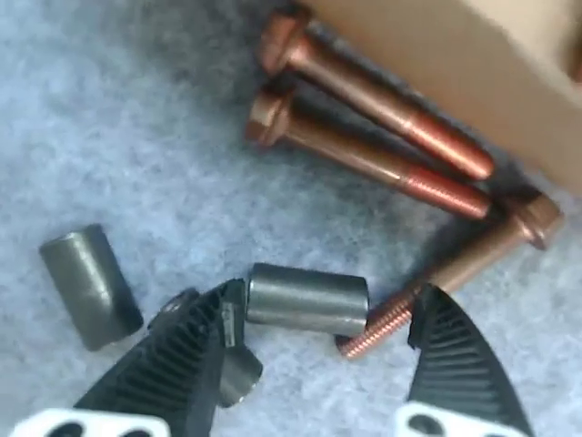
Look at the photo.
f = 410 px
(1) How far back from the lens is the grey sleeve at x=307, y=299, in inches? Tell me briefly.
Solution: About 4.3 inches.
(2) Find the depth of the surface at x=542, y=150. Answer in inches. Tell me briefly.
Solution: Around 3.4 inches.
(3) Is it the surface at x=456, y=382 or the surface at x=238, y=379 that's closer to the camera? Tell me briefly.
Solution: Closer: the surface at x=456, y=382
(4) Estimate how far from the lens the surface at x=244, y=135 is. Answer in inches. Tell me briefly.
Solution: Roughly 4.6 inches from the viewpoint.
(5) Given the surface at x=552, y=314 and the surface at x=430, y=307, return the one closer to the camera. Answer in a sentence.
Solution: Pretty sure it's the surface at x=430, y=307.
